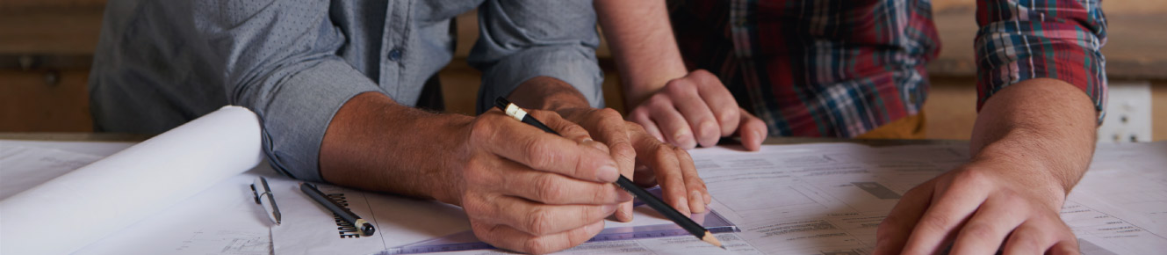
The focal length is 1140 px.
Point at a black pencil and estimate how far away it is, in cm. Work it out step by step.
Location: (621, 181)
Opposite edges: (495, 99), (723, 247)
Size in pixels = √((723 - 495)² + (247 - 99)²) = 272 px
Actual size ≈ 17.0 cm
Distance from the camera = focal length × actual size / size in pixels = 1140 × 17.0 / 272 = 71.2 cm
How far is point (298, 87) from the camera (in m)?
0.885
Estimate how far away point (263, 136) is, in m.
0.887
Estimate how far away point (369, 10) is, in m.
1.008
